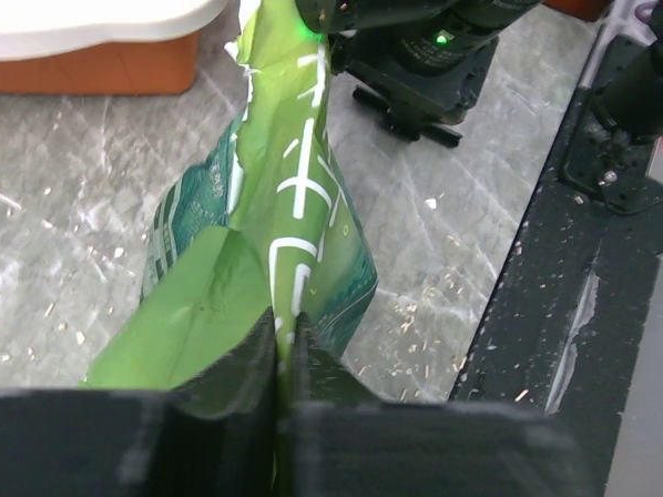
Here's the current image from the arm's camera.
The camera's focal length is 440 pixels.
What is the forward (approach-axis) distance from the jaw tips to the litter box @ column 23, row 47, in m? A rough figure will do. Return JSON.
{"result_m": 0.17}

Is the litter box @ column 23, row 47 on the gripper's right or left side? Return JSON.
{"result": "left"}

